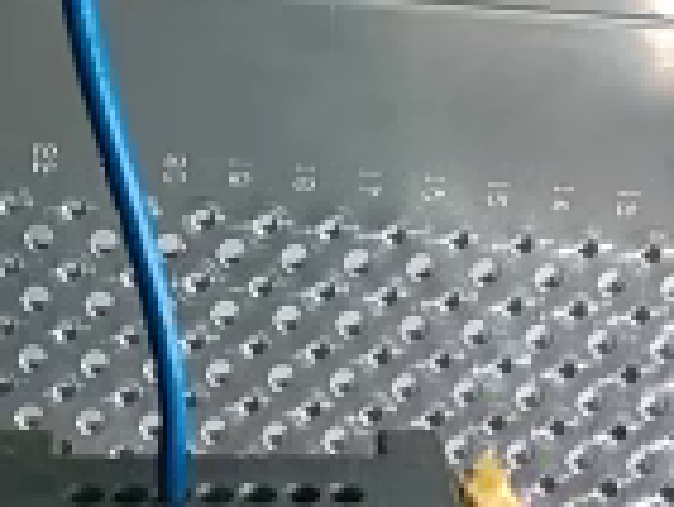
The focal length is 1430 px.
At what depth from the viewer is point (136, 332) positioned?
1.479 ft

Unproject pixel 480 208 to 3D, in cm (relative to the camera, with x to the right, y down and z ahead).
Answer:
(4.4, -1.4, 45.1)

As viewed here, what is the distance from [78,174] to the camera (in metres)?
0.435

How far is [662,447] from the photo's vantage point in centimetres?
47.9

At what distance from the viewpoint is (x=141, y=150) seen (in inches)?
17.12

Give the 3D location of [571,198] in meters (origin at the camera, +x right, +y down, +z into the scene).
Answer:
(0.072, -0.017, 0.454)

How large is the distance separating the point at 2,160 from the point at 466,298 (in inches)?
5.93

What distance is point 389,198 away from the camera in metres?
0.447

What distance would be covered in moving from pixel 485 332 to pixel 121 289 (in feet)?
0.382

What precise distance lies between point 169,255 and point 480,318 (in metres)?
0.100

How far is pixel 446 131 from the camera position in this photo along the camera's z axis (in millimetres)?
444

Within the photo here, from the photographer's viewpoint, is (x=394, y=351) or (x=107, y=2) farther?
(x=394, y=351)

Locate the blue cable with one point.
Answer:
(97, 64)

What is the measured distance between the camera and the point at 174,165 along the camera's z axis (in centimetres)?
43.7

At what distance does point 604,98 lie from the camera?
1.464 feet

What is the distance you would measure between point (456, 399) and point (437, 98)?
0.098 metres

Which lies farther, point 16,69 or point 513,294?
point 513,294
